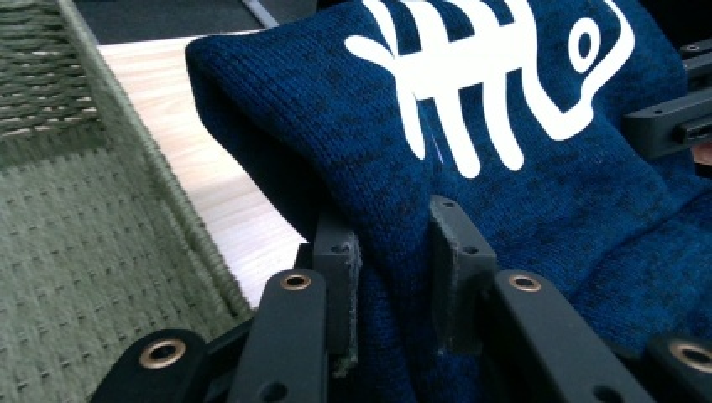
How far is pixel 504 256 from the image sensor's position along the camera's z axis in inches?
4.75

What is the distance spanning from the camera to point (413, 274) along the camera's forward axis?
89 mm

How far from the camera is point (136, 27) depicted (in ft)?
4.819

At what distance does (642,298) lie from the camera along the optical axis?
12.3 cm

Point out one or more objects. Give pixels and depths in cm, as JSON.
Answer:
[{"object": "green basket", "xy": [76, 227], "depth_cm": 25.8}]

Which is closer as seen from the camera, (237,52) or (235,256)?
(237,52)

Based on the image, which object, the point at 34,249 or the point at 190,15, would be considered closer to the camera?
the point at 34,249

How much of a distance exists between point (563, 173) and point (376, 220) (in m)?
0.103

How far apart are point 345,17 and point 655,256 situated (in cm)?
15.4

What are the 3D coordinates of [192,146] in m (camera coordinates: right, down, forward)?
(-0.153, -0.051, 0.339)

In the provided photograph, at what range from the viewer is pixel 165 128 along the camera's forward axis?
0.341m

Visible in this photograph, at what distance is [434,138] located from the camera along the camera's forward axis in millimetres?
107

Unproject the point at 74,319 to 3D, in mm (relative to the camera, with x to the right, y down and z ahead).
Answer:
(-176, 74, 226)

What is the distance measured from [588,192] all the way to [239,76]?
0.493 ft

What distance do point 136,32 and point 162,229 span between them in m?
1.577

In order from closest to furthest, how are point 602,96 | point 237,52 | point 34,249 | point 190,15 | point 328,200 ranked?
point 237,52 → point 328,200 → point 602,96 → point 34,249 → point 190,15

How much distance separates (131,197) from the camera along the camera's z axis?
0.284 m

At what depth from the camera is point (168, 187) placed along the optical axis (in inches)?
6.76
